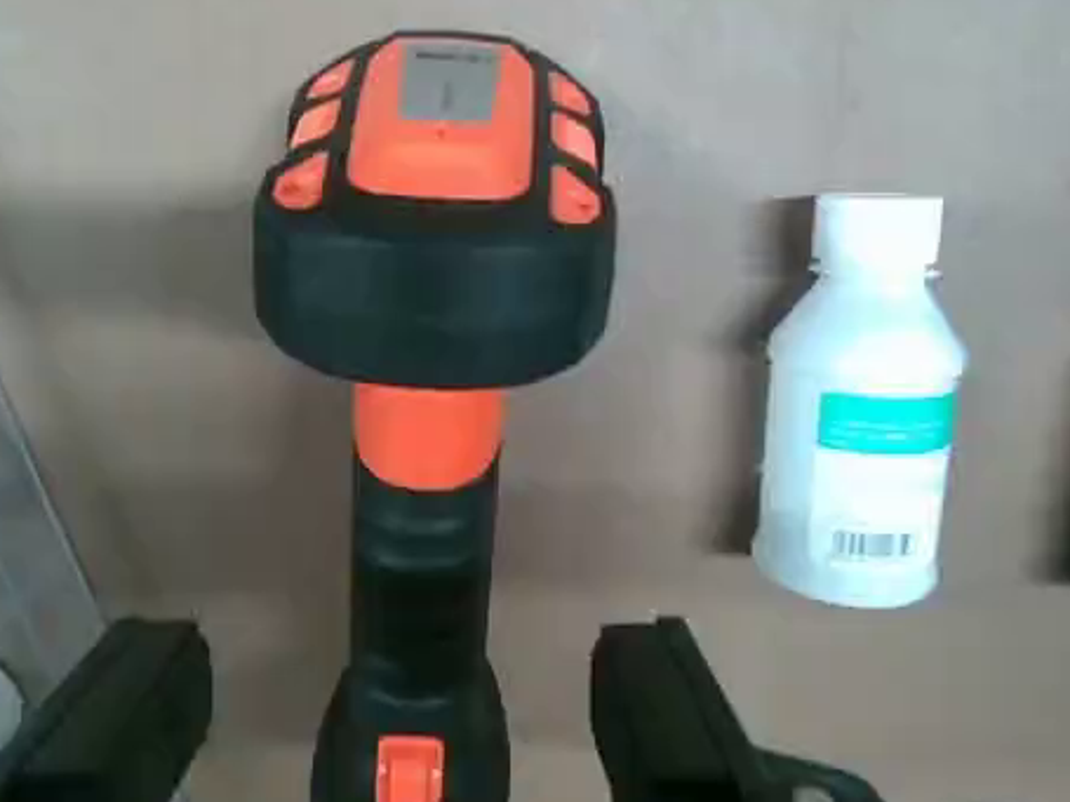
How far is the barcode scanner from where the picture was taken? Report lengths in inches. The depth is 6.2 inches.
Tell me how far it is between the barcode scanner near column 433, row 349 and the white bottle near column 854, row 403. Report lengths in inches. approx 4.5 inches
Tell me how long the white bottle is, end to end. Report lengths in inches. 3.9 inches.
